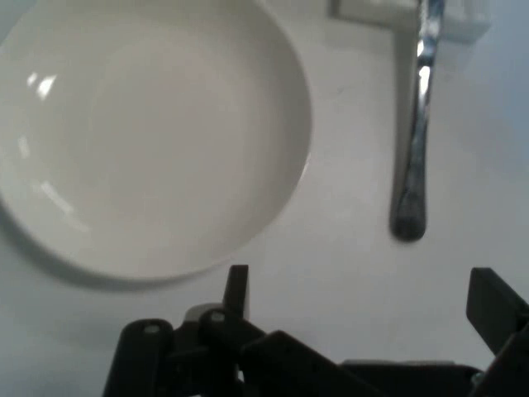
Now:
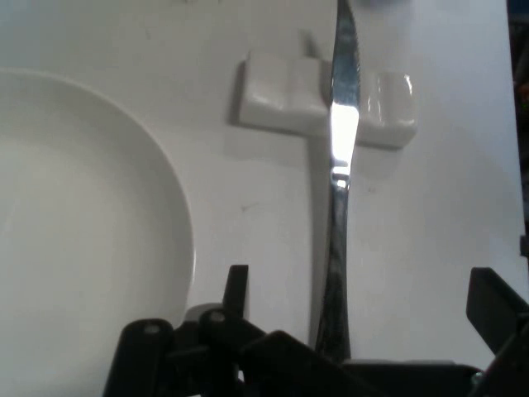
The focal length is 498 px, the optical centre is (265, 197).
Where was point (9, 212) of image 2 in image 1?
[160, 84]
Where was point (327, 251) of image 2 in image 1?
[412, 126]
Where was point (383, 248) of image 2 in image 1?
[458, 126]
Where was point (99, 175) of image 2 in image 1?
[228, 57]
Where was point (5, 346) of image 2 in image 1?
[168, 186]
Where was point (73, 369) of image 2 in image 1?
[220, 204]
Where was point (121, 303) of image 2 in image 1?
[252, 158]
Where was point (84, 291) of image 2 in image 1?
[223, 148]
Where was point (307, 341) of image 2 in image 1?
[393, 196]
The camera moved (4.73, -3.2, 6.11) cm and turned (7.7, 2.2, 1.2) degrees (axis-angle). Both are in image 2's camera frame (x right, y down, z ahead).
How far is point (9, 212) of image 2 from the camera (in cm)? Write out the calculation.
Match in image 1: (160, 84)
Lens distortion: small
Corrected for the turn = (160, 84) rotated by (-7.7, -2.2, -1.2) degrees = (141, 154)
Disparity in x = 141 - 9 = 132 px
Pixels from centre = 141 - 265 = -124 px
Depth = (focal length * move right - pixels from centre * move ahead) / disparity = (498 * 4.73 - (-124) * 6.11) / 132 = (2355.54 - (-757.64)) / 132 = 3113.18 / 132 = 23.6 cm
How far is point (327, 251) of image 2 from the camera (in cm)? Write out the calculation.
Match in image 1: (412, 126)
Lens distortion: small
Corrected for the turn = (412, 126) rotated by (-7.7, -2.2, -1.2) degrees = (389, 191)
Disparity in x = 389 - 327 = 62 px
Pixels from centre = 389 - 265 = 124 px
Depth = (focal length * move right - pixels from centre * move ahead) / disparity = (498 * 4.73 - 124 * 6.11) / 62 = (2355.54 - 757.64) / 62 = 1597.9 / 62 = 25.8 cm
